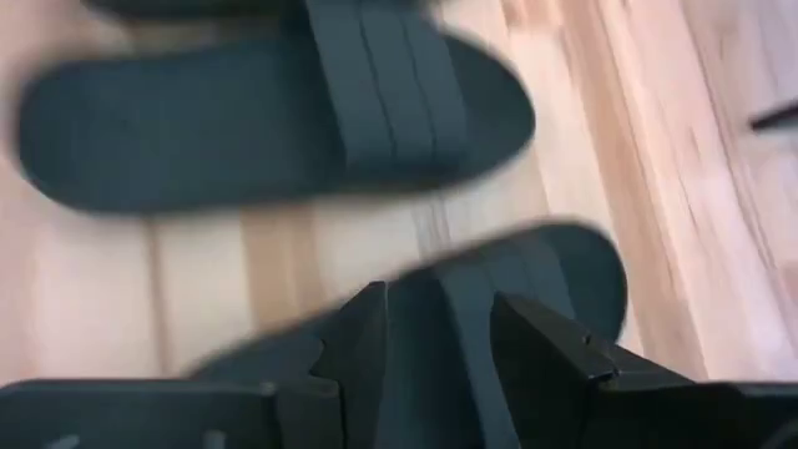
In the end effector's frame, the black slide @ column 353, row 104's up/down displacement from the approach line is 0.045 metres up.
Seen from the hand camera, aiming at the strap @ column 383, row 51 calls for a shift up.
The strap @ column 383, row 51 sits 0.174 metres from the camera.
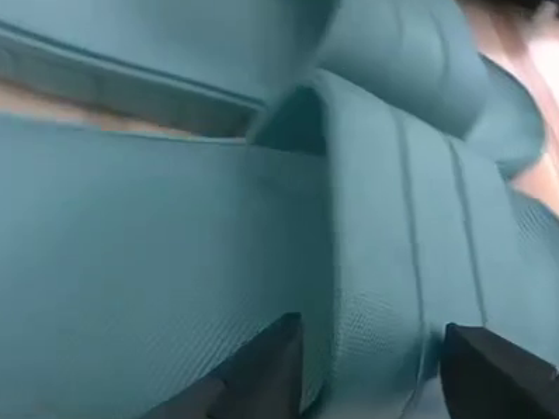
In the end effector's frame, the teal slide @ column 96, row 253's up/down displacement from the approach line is 0.007 metres up.
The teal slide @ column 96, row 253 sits 0.136 metres from the camera.
